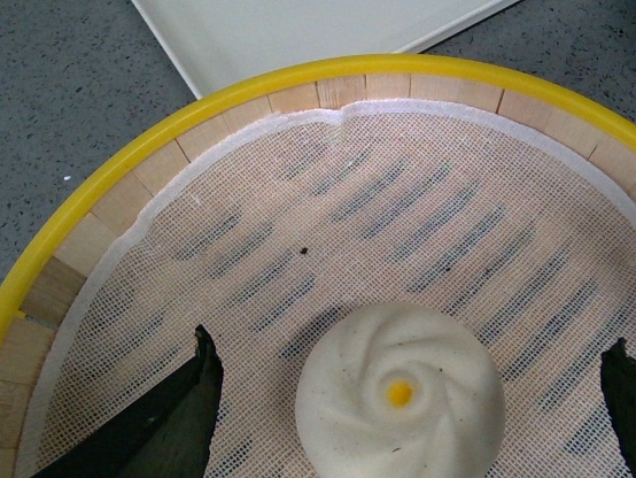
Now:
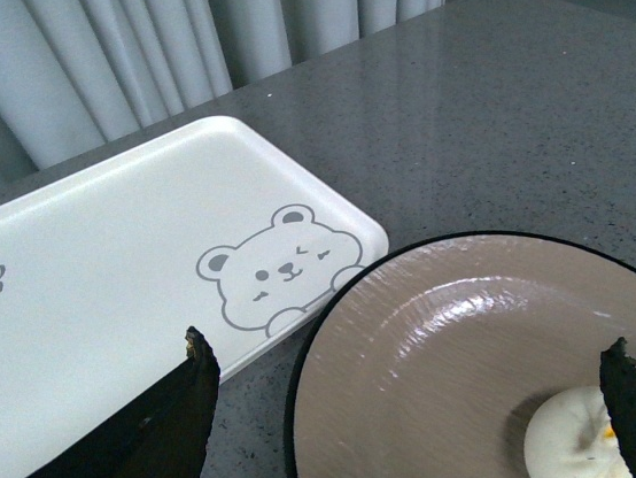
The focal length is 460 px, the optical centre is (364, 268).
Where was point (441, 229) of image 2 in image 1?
out of view
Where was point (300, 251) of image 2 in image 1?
out of view
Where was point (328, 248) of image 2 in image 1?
out of view
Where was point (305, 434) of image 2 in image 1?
out of view
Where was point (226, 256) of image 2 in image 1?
out of view
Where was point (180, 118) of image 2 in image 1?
out of view
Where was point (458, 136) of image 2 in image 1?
out of view
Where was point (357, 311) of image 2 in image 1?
out of view
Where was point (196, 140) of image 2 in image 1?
out of view
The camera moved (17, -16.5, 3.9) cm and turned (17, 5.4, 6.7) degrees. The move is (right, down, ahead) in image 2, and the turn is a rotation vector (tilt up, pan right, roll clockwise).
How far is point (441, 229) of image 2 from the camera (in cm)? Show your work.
Same point in image 1: out of view, so can't triangulate
Estimated depth ~ 35.5 cm
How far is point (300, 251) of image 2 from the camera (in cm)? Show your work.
Same point in image 1: out of view, so can't triangulate
Estimated depth ~ 35.3 cm
